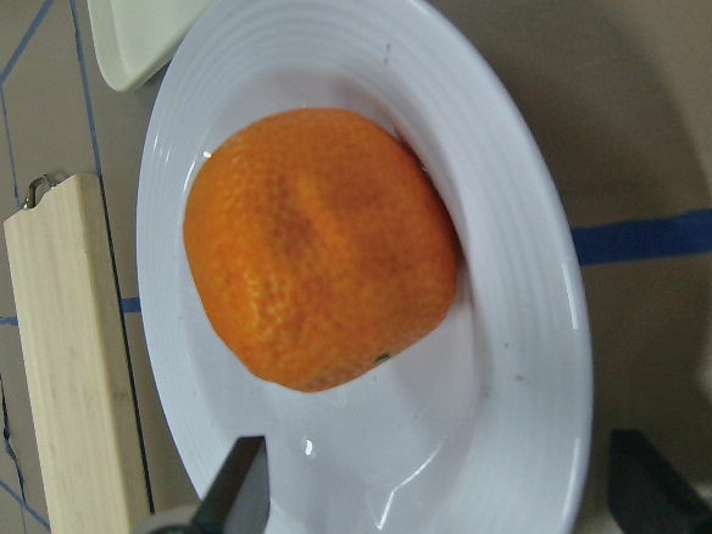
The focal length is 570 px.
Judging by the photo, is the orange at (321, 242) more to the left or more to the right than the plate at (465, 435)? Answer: left
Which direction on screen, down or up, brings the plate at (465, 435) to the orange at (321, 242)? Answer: up
